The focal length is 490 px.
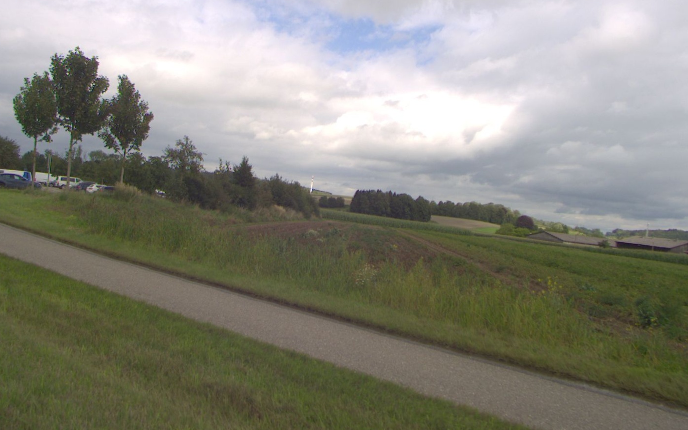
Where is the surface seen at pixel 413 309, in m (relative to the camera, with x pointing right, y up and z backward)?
(1.25, -1.66, -8.99)

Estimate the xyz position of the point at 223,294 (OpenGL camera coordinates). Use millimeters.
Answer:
(-2244, -1409, -8809)

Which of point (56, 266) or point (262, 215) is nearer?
point (56, 266)

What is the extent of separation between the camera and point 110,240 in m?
13.6

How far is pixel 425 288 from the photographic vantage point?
30.0 ft

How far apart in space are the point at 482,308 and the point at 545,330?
3.70 ft

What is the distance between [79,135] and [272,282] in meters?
16.9

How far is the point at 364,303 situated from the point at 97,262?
19.4 ft

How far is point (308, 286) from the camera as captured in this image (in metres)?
9.99

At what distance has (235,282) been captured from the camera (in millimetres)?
9714

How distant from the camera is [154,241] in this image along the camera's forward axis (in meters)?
13.3

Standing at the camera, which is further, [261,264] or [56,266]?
[261,264]

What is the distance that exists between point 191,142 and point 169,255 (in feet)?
88.2

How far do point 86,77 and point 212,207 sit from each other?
20435mm

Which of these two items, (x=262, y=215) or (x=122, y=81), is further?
(x=262, y=215)

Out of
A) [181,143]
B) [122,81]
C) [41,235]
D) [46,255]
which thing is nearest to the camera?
[46,255]

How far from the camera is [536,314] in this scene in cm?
817

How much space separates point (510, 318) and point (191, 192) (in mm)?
33808

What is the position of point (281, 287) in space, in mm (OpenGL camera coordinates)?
(-1267, -1396, -9612)

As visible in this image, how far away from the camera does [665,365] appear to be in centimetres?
741

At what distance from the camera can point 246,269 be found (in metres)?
11.3

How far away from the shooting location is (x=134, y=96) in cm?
2961

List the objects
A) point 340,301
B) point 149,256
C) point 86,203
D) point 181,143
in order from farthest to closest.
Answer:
point 181,143 > point 86,203 > point 149,256 > point 340,301
